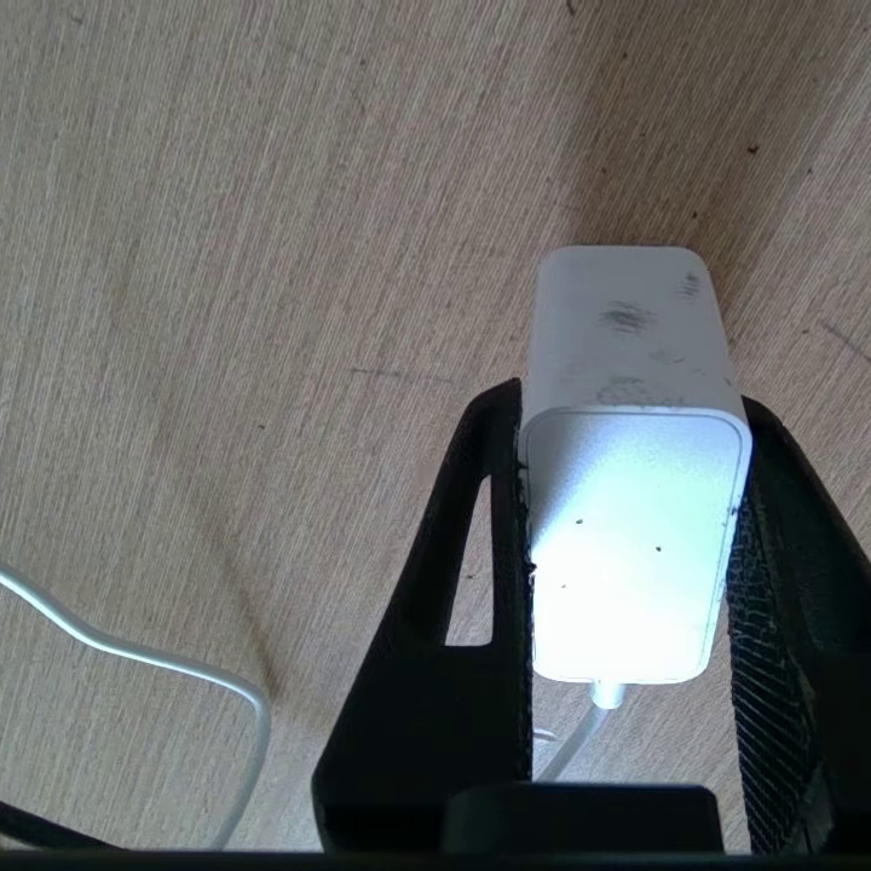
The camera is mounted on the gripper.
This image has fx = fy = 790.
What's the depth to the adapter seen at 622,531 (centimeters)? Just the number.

10.9

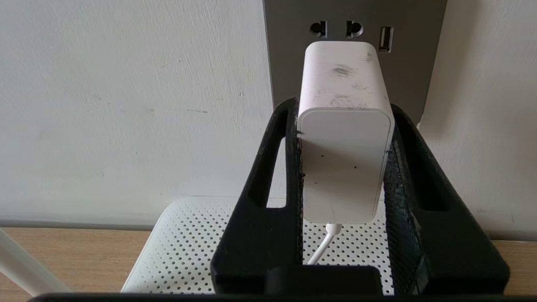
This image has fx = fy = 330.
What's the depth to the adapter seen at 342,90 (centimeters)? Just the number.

10.7

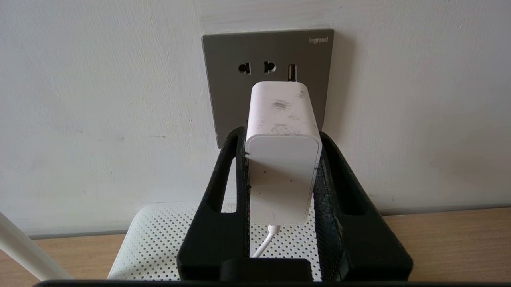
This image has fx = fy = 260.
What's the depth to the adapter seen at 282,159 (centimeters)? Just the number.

10.5

